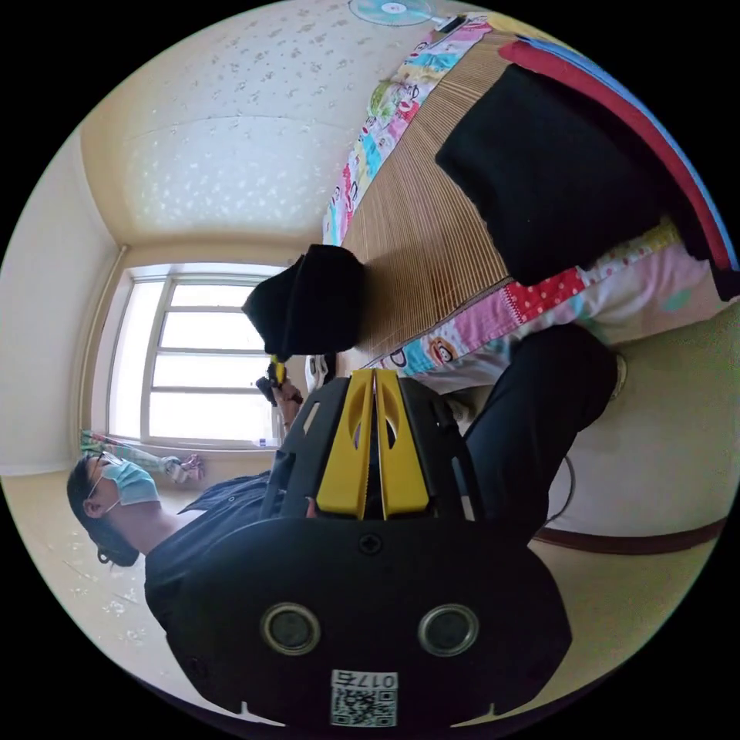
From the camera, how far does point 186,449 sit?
4.812ft

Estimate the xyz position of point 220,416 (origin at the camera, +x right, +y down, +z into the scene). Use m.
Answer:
(-1.431, 0.396, 1.811)

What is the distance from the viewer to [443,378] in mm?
581

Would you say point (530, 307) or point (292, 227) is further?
point (292, 227)

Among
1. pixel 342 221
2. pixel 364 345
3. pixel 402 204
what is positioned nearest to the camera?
pixel 402 204

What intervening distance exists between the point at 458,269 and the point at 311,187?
6.347ft

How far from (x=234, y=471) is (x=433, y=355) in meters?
2.009

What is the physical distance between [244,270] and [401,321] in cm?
222.8

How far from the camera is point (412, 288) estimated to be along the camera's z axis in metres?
0.545

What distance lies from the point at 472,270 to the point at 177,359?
2.523 m

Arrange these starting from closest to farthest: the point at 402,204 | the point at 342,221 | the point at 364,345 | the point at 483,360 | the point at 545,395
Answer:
the point at 545,395, the point at 483,360, the point at 402,204, the point at 364,345, the point at 342,221

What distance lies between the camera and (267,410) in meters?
2.027

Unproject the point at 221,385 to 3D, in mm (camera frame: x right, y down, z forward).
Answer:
(-1452, 89, 1871)

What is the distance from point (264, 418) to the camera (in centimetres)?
199.9

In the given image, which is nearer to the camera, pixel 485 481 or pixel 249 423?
pixel 485 481

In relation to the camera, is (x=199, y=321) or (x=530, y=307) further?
(x=199, y=321)

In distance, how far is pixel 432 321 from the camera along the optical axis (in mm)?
466

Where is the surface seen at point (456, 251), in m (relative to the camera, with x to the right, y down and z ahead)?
(0.186, -0.257, 0.380)

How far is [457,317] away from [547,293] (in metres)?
0.179

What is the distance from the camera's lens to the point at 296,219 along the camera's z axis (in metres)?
1.785

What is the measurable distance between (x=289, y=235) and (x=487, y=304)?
95.42 inches

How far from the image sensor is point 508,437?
0.875 feet

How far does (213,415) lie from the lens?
178.0cm
